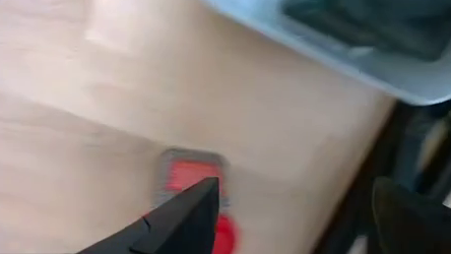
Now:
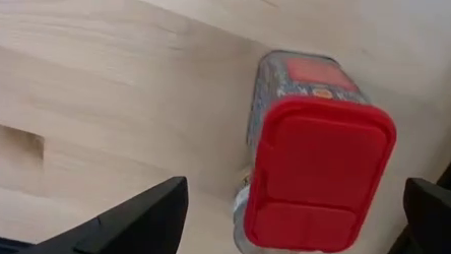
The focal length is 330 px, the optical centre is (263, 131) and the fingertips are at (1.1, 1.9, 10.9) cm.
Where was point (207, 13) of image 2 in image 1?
[113, 121]
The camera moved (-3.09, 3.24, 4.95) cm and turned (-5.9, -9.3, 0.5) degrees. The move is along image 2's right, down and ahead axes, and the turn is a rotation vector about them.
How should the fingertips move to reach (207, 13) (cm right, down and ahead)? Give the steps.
Match in image 1: (113, 121)
Lens distortion: small
Without the rotation = (113, 121) rotated by (5.9, 9.3, -0.5) degrees = (173, 89)
Parallax in y = 89 - 13 = 76 px
Pixels from centre = 89 - 131 = -42 px
Depth = (focal length × move down - pixels from centre × move ahead) / parallax = (330 × 3.24 - (-42) × 4.95) / 76 = (1069.2 - (-207.9)) / 76 = 1277.1 / 76 = 16.8 cm
Right of the camera = (x - centre x) × depth / focal length = (207 - 263) × 16.8 / 330 = -2.9 cm
Down from the camera = (y - centre y) × depth / focal length = (13 - 131) × 16.8 / 330 = -6.0 cm
From the fingertips = (right, down, depth) - fingertips = (-2.9, -6.0, 16.8) - (1.1, 1.9, 10.9) = (-4.0, -7.9, 5.9) cm
Between the fingers? no
